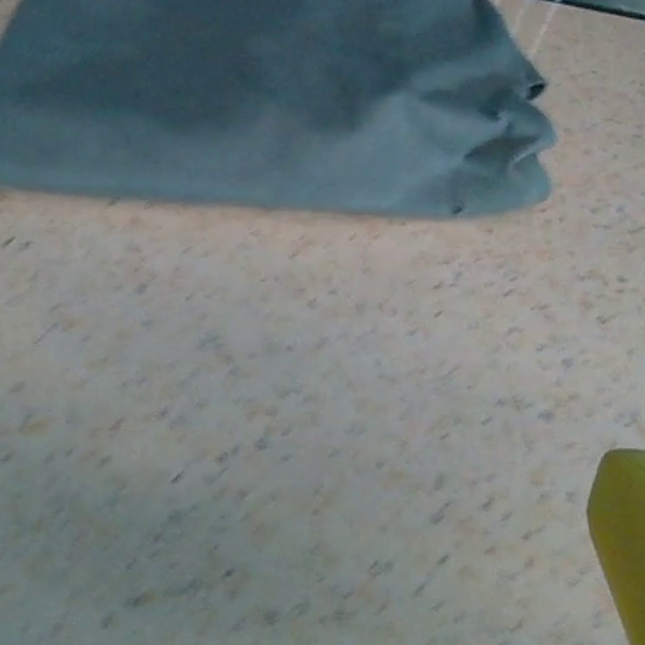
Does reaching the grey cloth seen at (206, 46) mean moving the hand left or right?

Left

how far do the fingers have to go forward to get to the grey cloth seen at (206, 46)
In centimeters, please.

24.2 centimeters

